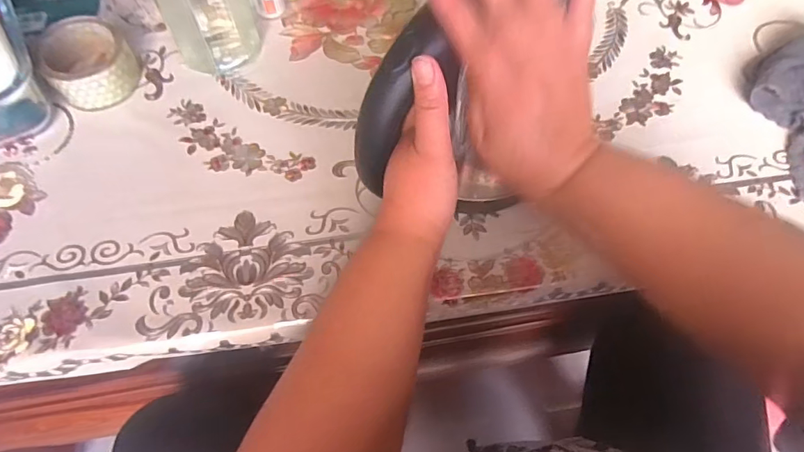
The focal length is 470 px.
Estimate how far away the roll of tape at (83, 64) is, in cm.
48.2
